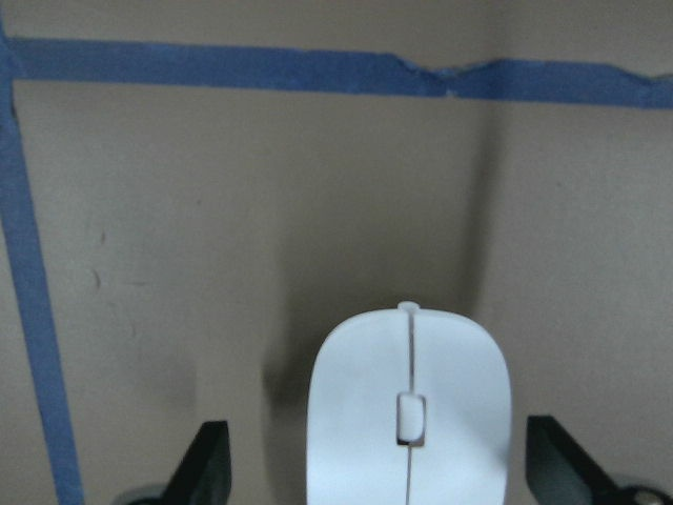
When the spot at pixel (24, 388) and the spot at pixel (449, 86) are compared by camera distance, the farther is the spot at pixel (24, 388).
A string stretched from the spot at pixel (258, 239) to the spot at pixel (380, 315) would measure 0.040 m.
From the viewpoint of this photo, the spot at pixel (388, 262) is 0.141 m away.
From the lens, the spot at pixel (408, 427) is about 0.131 m away.
